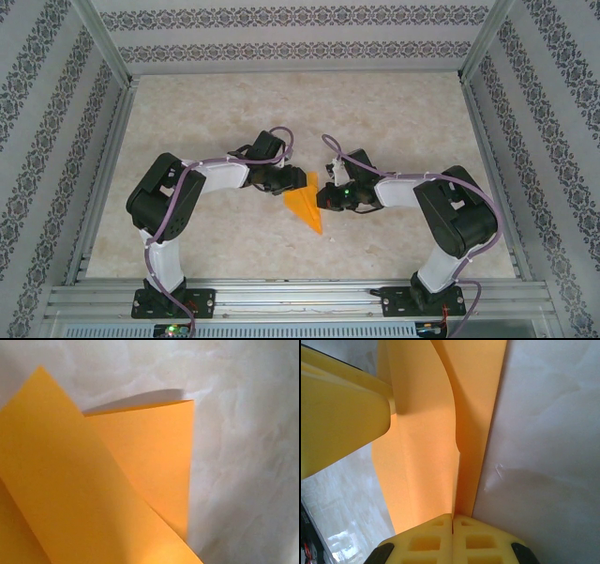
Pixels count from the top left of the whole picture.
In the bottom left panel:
Measured from the camera, is the spot at (254,364) farther than the spot at (269,494)?
Answer:
No.
Which is farther away in this picture, the spot at (113,527) or the spot at (265,538)?
Answer:
spot at (265,538)
Depth of the spot at (133,443) from the viewer? [cm] Digits only.
Answer:
10.5
From the camera, how far is the spot at (256,410)? [cm] Digits only.
Answer:
15.8
